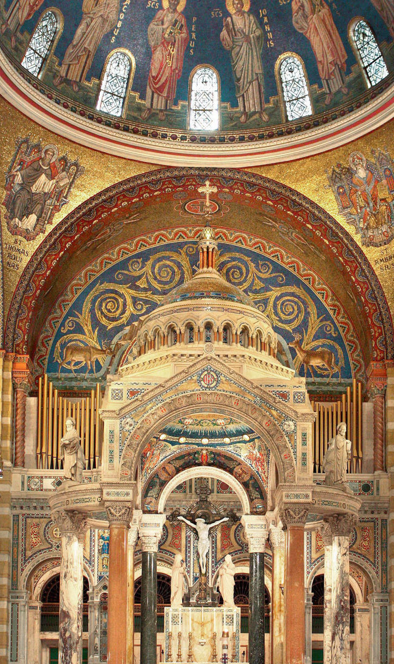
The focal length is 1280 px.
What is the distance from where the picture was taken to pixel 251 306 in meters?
37.1

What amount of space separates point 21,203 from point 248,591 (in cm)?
1382

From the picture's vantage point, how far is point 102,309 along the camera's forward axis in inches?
1653

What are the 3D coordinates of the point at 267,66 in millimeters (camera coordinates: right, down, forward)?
(2185, -8209, 39224)

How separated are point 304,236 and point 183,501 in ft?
31.0

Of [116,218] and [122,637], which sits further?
[116,218]

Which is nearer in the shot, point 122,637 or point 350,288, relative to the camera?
point 122,637

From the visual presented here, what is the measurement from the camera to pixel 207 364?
3241cm

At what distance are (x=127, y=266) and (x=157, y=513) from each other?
31.4 feet

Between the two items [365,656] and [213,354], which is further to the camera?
[365,656]

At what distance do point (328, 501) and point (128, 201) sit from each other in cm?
1209

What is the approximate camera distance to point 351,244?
3949 cm

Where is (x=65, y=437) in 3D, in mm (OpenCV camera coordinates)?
(-3557, 2860, 34727)

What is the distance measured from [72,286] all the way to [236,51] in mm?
9324

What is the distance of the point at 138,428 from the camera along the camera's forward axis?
32.6 meters

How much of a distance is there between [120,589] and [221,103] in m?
16.0

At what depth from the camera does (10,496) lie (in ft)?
129

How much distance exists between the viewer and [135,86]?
39.6m

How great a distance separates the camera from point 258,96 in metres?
39.6

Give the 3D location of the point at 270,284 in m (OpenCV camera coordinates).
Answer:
(2.44, -1.57, 42.30)

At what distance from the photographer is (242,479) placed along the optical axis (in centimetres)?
3710
